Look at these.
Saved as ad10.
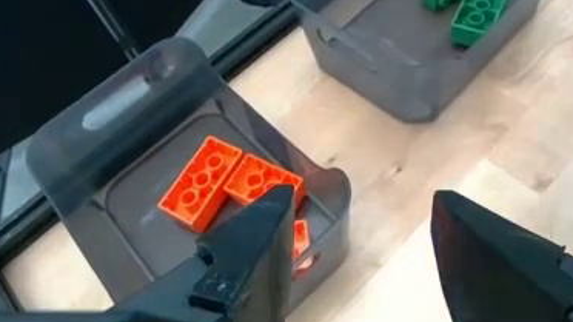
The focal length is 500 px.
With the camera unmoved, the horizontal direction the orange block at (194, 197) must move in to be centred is right.
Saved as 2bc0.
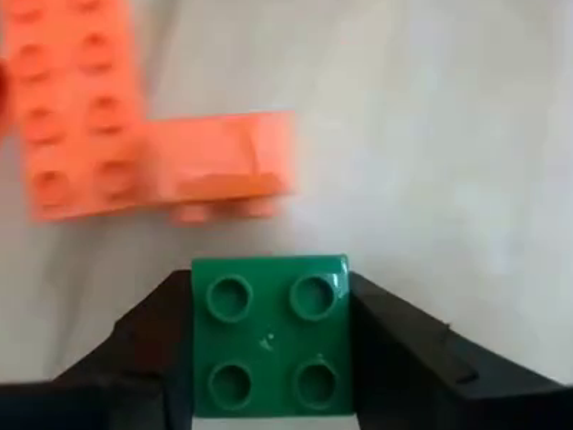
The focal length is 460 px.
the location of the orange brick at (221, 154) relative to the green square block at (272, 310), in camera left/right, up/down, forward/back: 1.0 centimetres left, 3.2 centimetres up and 1.3 centimetres forward
